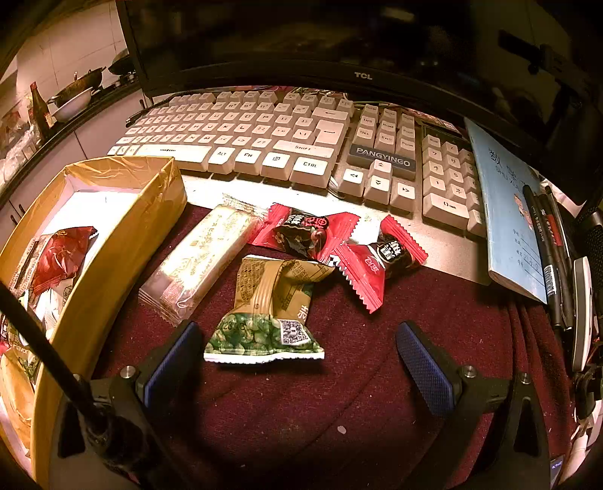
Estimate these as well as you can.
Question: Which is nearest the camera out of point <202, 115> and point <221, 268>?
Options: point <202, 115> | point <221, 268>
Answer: point <221, 268>

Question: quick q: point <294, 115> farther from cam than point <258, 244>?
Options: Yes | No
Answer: Yes

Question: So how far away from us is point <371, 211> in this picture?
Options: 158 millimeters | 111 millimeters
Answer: 158 millimeters

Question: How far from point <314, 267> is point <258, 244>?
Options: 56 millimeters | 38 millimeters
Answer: 38 millimeters

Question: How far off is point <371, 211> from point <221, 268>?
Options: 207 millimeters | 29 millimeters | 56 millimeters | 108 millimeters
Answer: 108 millimeters

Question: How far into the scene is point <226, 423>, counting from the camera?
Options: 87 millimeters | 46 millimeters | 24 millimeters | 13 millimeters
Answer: 87 millimeters

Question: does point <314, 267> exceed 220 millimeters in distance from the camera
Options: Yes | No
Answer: No

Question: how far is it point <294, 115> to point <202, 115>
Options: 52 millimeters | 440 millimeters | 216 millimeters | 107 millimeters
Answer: 107 millimeters

